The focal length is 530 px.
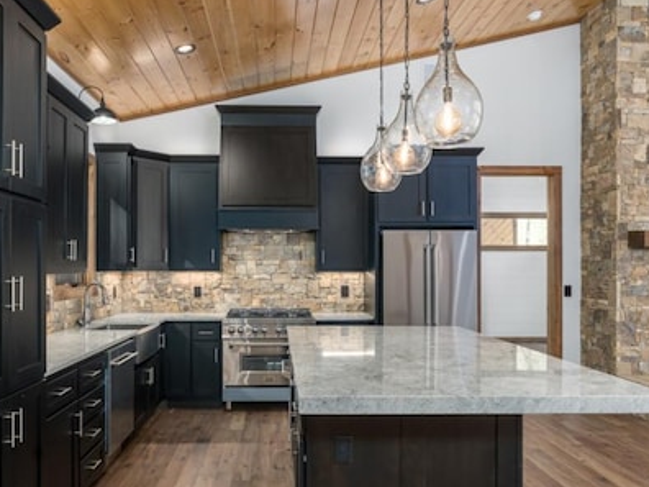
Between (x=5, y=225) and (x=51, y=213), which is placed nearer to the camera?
(x=5, y=225)

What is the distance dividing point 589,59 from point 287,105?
3.09 m

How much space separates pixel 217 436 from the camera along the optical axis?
13.7 feet

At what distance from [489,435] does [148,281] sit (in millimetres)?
4122

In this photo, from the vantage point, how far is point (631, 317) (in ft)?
16.7

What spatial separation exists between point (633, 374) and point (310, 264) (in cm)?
319

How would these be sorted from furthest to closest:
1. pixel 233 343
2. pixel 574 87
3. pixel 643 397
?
pixel 574 87 → pixel 233 343 → pixel 643 397

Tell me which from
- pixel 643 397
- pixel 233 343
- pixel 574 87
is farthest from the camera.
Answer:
pixel 574 87

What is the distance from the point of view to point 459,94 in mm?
2181

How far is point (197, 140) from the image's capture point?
558 cm

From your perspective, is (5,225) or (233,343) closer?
(5,225)

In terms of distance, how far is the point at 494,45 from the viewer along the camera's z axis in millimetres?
5837

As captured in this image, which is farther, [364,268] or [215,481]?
[364,268]

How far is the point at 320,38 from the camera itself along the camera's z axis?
464 cm

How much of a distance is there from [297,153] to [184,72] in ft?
4.15

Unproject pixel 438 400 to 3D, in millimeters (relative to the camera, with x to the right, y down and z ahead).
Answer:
(367, 513, 1738)

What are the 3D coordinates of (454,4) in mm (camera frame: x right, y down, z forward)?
(1077, -1996, 4635)

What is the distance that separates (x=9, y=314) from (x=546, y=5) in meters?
5.18

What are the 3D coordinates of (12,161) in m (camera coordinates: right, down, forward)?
(-1.23, -0.32, 2.03)

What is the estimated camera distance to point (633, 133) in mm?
5159

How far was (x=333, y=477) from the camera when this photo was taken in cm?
208

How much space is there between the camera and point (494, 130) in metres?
5.80

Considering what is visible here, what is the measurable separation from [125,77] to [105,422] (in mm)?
2807
